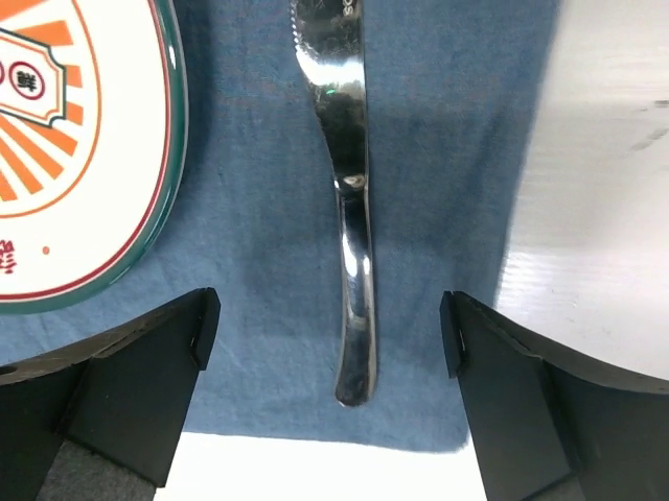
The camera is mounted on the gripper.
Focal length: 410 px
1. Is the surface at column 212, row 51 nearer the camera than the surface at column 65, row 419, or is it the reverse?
The surface at column 65, row 419
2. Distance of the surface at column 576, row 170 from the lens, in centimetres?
Approx. 14.4 cm
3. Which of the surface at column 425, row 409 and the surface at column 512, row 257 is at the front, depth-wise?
The surface at column 512, row 257
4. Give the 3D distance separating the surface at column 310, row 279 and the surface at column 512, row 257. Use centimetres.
Approx. 8.0 cm
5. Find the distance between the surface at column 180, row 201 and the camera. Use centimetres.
Approx. 15.8 cm
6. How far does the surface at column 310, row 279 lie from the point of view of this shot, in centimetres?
Approx. 16.7 cm
